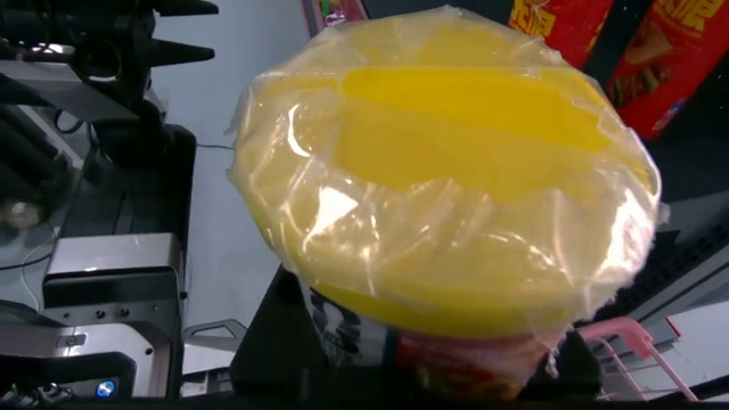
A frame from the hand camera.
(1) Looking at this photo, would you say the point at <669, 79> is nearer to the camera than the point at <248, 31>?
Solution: Yes
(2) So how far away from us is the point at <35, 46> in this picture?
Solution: The picture puts the point at <35, 46> at a depth of 38.9 cm.
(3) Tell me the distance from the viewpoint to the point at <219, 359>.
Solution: Seen from the camera, the point at <219, 359> lies at a depth of 89.3 cm.
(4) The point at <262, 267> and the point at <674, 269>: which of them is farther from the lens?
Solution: Of the point at <262, 267> and the point at <674, 269>, the more distant from the viewpoint is the point at <262, 267>.
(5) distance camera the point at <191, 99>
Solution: The camera is separated from the point at <191, 99> by 181.7 cm.
